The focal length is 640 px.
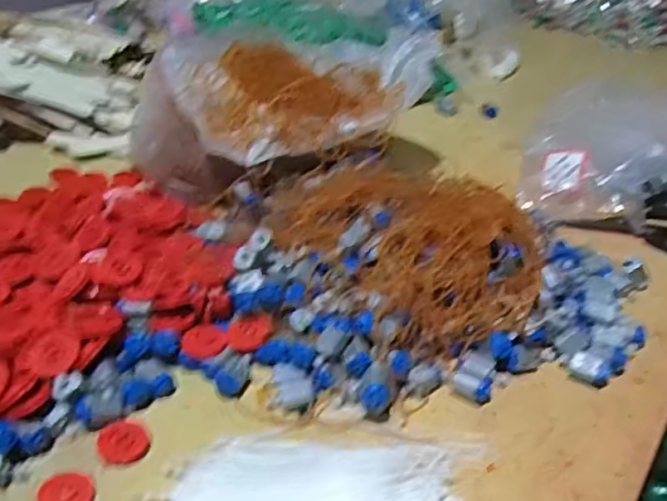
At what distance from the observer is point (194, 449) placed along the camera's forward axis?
16.43 inches

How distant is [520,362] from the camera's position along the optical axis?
1.575 ft

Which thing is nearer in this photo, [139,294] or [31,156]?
[139,294]

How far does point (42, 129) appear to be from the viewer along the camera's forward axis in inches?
29.42

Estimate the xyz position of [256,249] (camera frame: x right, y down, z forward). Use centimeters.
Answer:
(-6.1, -0.1, 51.2)

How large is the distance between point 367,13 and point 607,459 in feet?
2.673

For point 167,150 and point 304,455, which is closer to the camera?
point 304,455

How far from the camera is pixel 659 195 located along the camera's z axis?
0.675 m

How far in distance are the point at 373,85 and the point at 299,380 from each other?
0.327 meters

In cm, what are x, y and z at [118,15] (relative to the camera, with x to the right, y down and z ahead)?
(-34.6, -37.8, 103.4)

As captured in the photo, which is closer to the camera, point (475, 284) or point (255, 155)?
point (475, 284)

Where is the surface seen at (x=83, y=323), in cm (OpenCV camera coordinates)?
(-17.9, 5.2, 46.0)

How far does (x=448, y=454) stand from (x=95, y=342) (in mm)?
250

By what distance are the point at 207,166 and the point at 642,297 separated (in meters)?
0.421

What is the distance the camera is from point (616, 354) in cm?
47.5

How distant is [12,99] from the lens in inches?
28.67

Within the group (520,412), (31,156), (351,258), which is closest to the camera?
(520,412)

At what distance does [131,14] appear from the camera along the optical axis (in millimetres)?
1033

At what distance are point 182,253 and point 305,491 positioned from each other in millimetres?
225

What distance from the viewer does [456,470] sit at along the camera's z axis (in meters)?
0.409

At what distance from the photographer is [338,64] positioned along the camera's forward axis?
0.676m

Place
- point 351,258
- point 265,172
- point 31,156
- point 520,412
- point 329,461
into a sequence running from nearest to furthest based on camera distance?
point 329,461
point 520,412
point 351,258
point 265,172
point 31,156

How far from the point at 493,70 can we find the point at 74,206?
714mm
